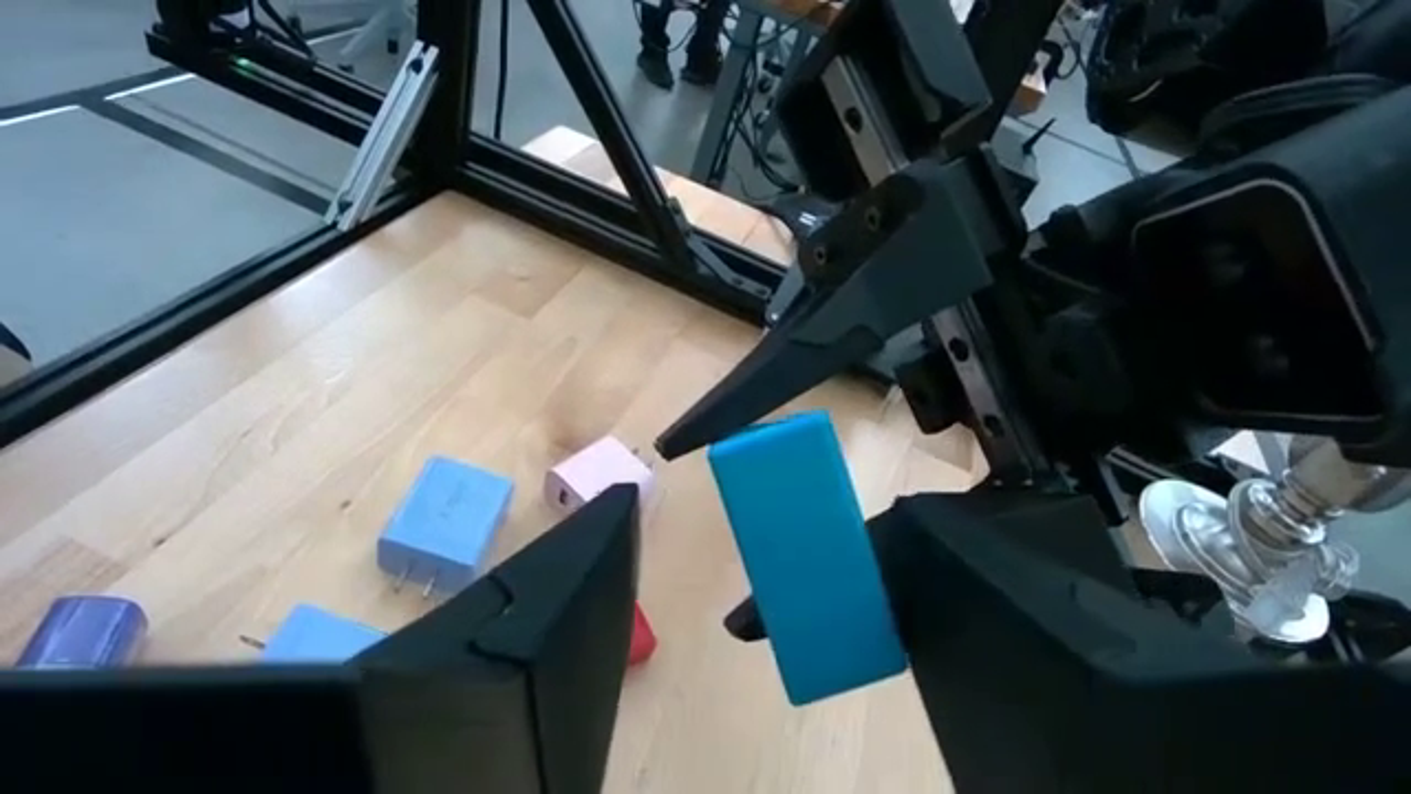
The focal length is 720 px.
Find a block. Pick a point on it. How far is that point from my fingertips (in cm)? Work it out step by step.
Where the fingertips would meet: at (771, 513), depth ≈ 10.9 cm
Block: at (805, 550), depth ≈ 9.2 cm
Ahead = object depth - fingertip depth = 9.2 - 10.9 = -1.7 cm
Right of the fingertips ≈ 0.3 cm
Down from the fingertips ≈ 0.2 cm
Straight-line distance = √(ahead² + right² + down²) = √((-1.7)² + 0.3² + 0.2²) = 1.7 cm
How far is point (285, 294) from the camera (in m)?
0.455
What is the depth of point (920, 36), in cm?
14.8
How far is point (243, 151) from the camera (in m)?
2.005
